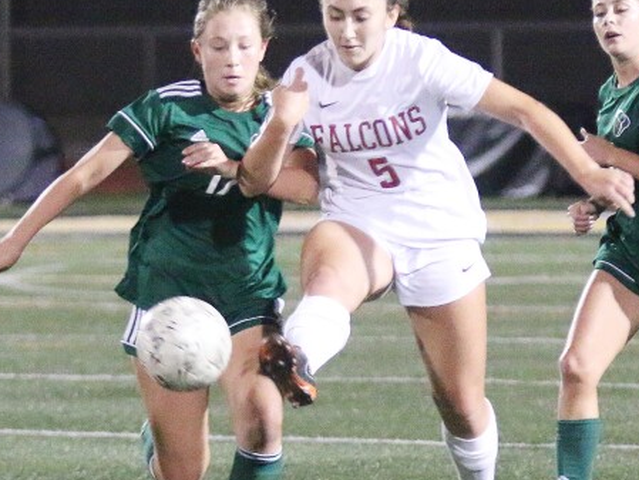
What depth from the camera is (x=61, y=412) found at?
22840 mm

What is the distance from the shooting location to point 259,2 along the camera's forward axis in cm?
1365

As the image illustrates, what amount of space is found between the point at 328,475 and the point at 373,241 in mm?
5062

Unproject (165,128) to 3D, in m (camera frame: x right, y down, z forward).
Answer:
(-0.46, -0.34, 13.64)

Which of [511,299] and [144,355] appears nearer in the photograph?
[144,355]

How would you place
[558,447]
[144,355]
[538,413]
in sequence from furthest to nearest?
[538,413] → [558,447] → [144,355]

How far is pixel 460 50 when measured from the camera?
66.9 meters

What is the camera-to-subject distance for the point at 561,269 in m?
40.1

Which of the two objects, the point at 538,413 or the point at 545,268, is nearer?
the point at 538,413

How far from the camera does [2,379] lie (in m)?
25.7

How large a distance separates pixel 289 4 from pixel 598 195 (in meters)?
58.1

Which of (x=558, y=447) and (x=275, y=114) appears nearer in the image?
(x=275, y=114)

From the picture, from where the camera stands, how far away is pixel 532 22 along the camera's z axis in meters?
70.8

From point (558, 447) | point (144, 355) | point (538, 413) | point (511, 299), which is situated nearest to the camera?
point (144, 355)

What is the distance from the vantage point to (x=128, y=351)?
548 inches

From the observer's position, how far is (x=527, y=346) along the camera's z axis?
2850 cm

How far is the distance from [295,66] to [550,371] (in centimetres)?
1232

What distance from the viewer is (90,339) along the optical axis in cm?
2983

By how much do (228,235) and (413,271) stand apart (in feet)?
1.91

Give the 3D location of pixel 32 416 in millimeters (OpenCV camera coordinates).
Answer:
(-1438, 883, 22607)

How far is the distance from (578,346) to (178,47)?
55556 mm

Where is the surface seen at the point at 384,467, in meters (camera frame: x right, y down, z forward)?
(0.28, 0.96, 19.12)

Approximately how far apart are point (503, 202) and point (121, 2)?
16.8 metres
